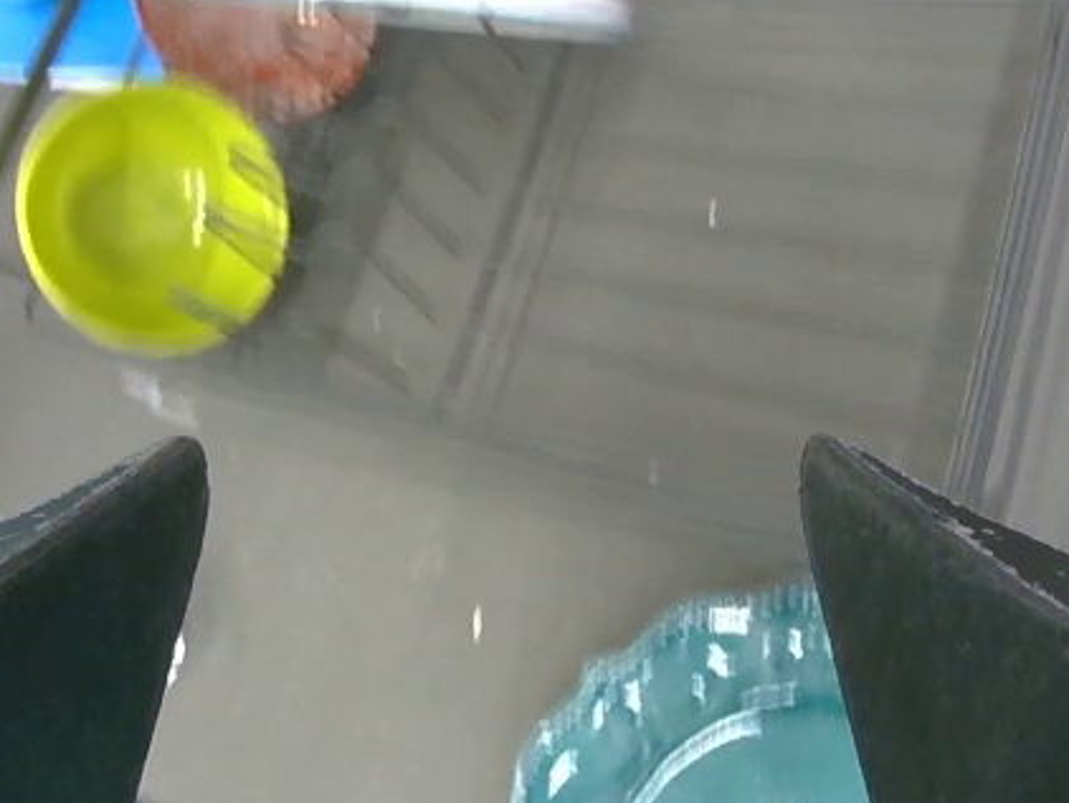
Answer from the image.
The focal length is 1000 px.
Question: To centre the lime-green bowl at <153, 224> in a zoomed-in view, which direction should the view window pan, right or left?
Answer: left

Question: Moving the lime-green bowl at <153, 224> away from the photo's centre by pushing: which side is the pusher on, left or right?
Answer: right

